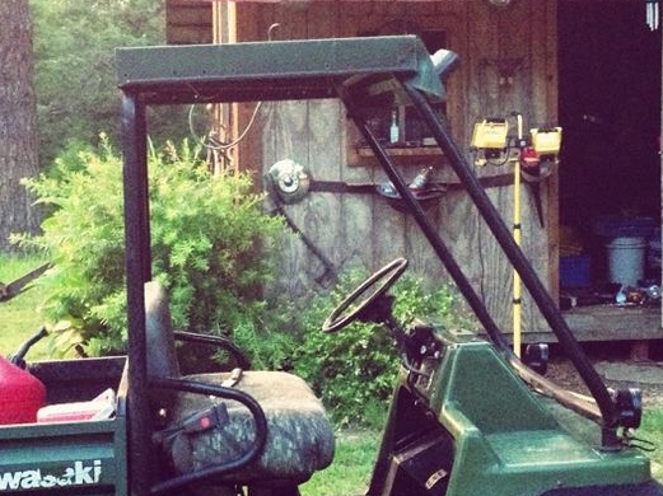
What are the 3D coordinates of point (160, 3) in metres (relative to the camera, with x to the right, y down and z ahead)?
(-4.96, -7.14, 35.89)

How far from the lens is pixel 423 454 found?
16.5ft

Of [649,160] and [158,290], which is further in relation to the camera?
[649,160]

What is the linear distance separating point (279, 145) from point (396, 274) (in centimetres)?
476

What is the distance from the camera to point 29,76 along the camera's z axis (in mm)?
15923

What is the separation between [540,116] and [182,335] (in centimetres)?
525

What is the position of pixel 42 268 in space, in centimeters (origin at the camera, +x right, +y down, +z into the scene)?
(-326, 22, 1429)

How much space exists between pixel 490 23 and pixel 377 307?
5.20 m

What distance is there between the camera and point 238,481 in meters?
4.30

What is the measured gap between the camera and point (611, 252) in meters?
11.2

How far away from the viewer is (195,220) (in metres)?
8.58

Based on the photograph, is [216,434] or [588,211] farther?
[588,211]

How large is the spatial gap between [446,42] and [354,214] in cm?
155

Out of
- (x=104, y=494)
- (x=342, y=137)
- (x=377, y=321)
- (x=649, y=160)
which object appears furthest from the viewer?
(x=649, y=160)

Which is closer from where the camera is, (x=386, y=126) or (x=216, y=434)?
(x=216, y=434)

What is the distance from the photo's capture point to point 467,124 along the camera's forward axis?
9732mm

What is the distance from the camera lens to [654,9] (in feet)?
30.6

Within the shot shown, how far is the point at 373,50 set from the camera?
157 inches

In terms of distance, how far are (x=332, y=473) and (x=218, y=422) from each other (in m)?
2.87

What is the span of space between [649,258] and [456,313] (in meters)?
2.77

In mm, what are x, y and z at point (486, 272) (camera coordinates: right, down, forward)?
(1240, 195, 9838)

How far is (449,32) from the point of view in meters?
9.69

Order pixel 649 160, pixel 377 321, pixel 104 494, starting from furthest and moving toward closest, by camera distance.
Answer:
pixel 649 160, pixel 377 321, pixel 104 494
